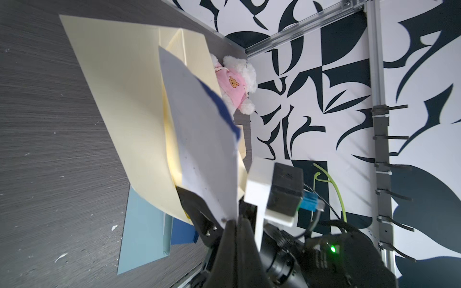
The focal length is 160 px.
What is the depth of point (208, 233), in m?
0.193
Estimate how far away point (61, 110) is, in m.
0.281
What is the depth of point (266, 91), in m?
0.750
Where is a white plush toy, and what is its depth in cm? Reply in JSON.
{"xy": [236, 76], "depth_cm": 53.4}
